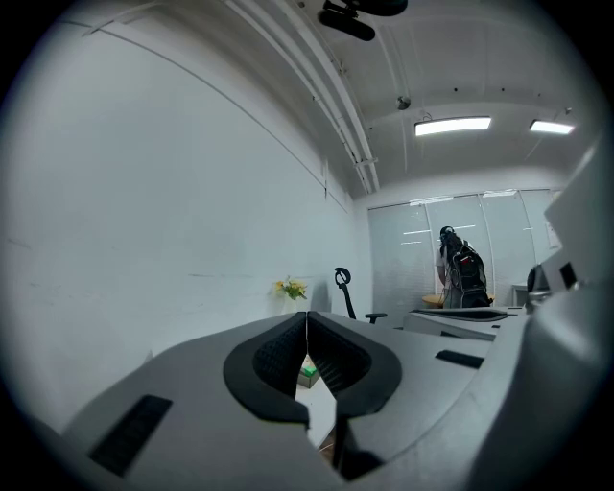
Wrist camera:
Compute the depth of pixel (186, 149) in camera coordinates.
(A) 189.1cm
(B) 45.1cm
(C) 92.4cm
B
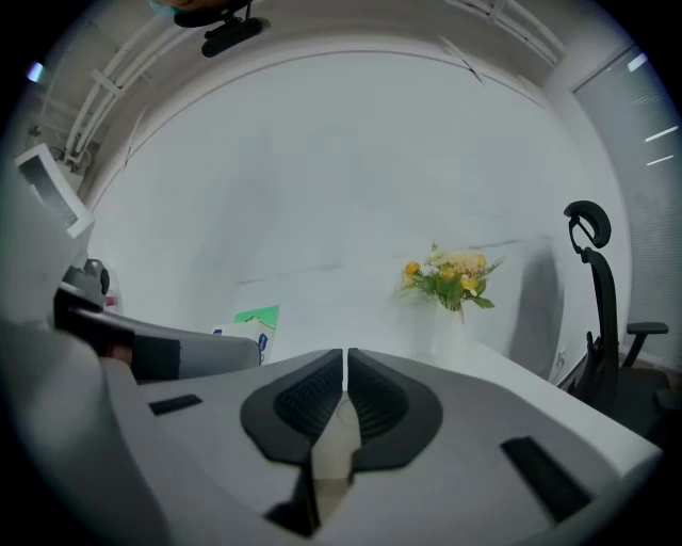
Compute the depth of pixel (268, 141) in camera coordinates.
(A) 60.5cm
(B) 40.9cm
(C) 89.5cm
B
